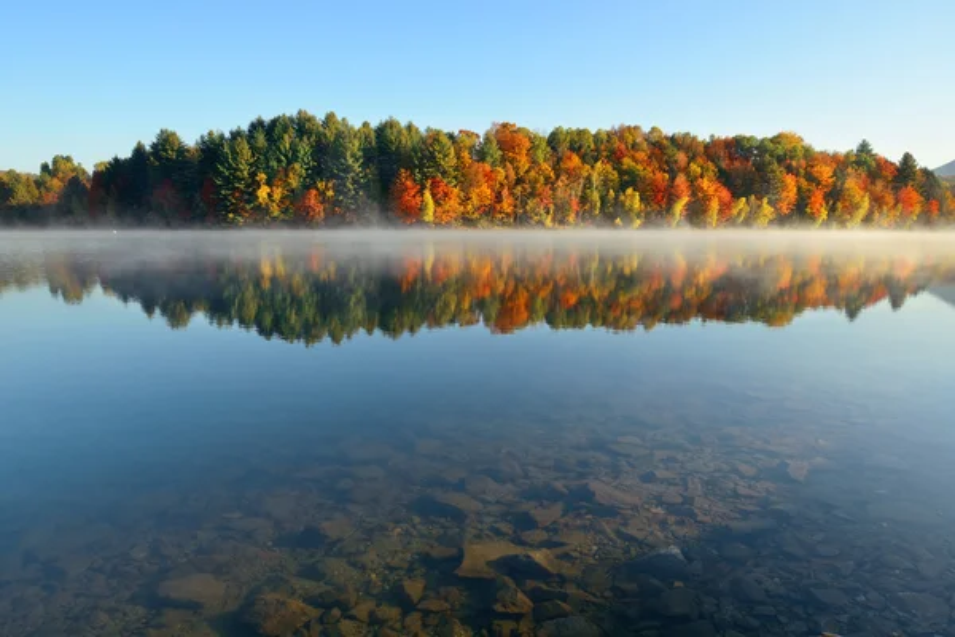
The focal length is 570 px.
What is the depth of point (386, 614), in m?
7.059
